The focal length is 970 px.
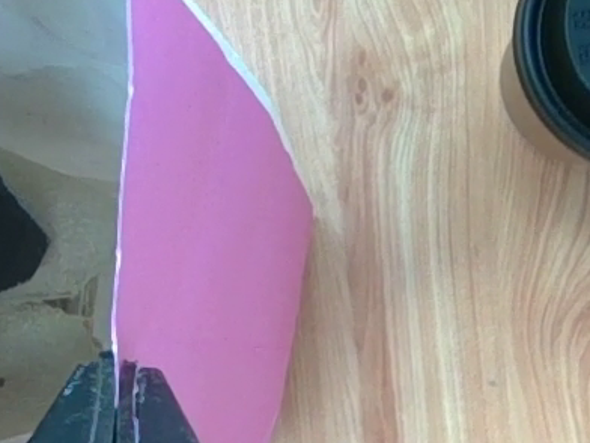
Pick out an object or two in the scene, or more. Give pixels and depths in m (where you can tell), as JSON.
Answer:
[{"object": "wooden table", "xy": [521, 416], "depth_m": 0.407}, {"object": "paper bag", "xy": [203, 213]}]

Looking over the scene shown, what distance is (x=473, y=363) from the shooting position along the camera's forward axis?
1.339 feet

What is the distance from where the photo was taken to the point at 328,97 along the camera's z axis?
1.353 feet

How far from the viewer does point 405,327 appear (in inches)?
16.07

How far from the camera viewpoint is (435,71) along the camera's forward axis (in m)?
0.414

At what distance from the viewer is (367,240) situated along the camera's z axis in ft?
1.344

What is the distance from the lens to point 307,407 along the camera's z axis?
0.405m

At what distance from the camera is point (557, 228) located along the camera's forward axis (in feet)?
1.352

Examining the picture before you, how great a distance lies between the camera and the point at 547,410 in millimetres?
408
